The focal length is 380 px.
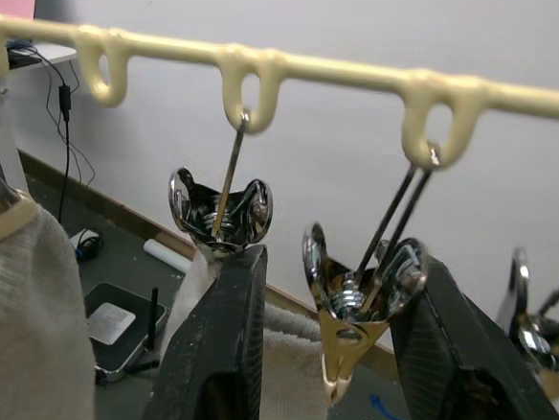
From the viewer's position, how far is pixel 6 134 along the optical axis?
0.924 meters

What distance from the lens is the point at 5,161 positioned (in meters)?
0.946

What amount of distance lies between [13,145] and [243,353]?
1.108 m

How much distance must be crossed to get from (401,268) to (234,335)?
0.038m

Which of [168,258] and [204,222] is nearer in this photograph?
[204,222]

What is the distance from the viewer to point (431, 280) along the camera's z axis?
0.245ft

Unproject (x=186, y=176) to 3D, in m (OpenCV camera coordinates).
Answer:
(-0.026, -0.009, 0.107)

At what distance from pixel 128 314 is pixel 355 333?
0.973 metres

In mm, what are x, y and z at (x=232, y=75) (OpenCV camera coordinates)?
(-12, -34, 96)

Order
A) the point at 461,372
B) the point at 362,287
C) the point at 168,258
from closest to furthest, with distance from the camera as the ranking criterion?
the point at 461,372 < the point at 362,287 < the point at 168,258

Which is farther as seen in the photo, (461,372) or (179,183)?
(179,183)

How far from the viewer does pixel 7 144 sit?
932 millimetres

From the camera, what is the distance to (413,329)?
76 mm

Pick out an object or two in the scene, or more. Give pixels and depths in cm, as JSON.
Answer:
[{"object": "silver clip", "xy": [352, 297], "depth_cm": 8.5}]

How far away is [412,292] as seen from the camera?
0.245ft

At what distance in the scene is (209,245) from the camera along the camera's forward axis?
0.108m

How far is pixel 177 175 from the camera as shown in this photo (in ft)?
0.346
